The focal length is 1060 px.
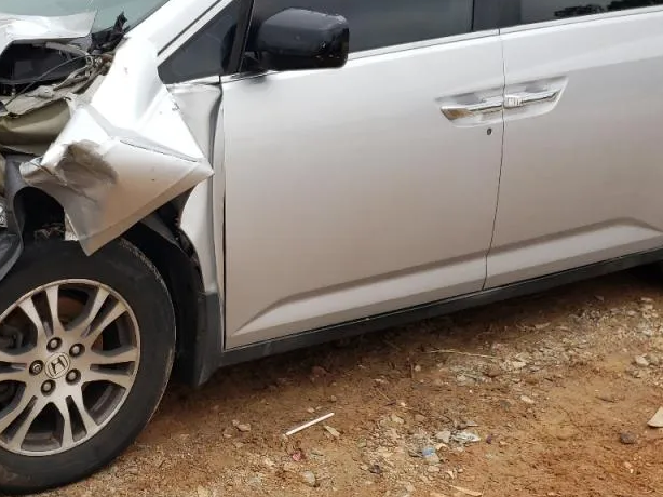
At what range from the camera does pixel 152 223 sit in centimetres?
298

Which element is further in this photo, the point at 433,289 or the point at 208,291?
the point at 433,289

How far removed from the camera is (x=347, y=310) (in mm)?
3563

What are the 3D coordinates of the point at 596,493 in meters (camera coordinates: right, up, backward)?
(0.80, -0.74, -3.40)

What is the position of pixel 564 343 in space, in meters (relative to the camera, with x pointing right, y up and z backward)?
(0.93, -0.37, -4.45)

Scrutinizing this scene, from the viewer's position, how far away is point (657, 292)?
16.4 feet

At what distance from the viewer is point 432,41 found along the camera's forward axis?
139 inches

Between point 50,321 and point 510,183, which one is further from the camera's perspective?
point 510,183

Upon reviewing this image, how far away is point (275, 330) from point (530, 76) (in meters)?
1.26

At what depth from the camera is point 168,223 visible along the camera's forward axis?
9.92 ft

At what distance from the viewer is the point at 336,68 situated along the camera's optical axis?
3269 mm

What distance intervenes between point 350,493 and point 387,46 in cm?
140

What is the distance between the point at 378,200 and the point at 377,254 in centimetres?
20

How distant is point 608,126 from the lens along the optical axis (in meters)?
4.00

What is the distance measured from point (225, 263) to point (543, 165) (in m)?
1.31

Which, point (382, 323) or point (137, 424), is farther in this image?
point (382, 323)

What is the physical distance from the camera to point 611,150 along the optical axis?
13.3 ft

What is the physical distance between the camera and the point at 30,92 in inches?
110

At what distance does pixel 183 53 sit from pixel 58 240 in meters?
0.66

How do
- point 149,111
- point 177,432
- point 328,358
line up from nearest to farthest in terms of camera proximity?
1. point 149,111
2. point 177,432
3. point 328,358

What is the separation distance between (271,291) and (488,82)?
104 centimetres

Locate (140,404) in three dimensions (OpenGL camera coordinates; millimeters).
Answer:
(-564, -461, -3134)

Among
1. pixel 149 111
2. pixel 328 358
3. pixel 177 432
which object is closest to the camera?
pixel 149 111
